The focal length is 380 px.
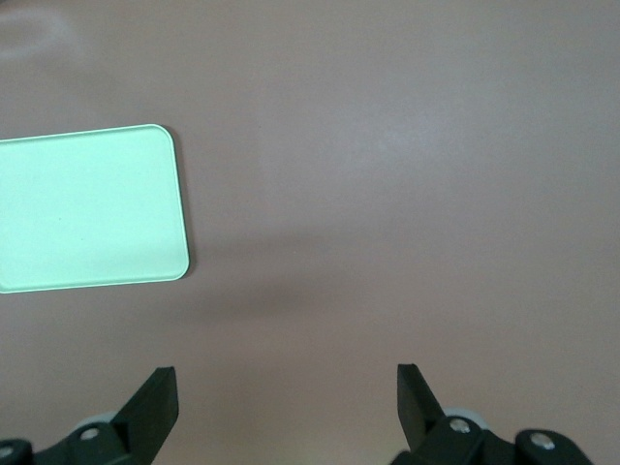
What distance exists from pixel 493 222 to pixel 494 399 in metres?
0.315

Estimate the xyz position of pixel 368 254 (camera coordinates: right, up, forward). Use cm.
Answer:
(9.5, -3.4, 63.2)

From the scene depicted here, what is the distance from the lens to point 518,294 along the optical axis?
2.054 ft

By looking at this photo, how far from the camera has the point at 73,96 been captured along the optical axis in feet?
2.048

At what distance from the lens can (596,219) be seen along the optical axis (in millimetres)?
601

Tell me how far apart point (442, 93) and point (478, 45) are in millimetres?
89

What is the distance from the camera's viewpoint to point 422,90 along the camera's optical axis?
589 mm

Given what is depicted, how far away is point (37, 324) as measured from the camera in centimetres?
68.9

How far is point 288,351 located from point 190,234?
0.267m

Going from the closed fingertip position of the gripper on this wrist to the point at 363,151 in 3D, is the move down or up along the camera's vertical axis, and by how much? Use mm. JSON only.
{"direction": "up", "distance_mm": 194}

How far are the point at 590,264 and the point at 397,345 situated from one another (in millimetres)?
343

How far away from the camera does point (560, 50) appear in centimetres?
56.8

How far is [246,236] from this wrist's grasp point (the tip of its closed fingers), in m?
0.491

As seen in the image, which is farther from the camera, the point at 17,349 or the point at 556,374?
the point at 17,349

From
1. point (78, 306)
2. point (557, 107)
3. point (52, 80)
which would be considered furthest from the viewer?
point (78, 306)

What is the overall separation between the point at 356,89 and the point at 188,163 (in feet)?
0.992

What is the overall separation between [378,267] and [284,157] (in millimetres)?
242

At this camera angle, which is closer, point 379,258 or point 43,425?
point 379,258

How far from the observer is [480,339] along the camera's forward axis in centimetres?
64.1

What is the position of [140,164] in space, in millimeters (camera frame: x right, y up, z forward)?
(-290, 118, 631)

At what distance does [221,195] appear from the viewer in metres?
0.633

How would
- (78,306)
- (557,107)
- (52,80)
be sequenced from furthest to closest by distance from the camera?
1. (78,306)
2. (52,80)
3. (557,107)

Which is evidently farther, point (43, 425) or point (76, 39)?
point (43, 425)

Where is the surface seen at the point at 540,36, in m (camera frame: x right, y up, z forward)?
(0.348, 0.302, 0.567)

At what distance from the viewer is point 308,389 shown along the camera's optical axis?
0.673m

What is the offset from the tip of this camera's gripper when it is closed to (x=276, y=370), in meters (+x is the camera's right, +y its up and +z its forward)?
(-0.054, -0.185, 0.508)

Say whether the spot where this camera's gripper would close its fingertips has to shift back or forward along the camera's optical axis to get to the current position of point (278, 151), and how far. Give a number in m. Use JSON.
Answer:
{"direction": "forward", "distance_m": 0.453}
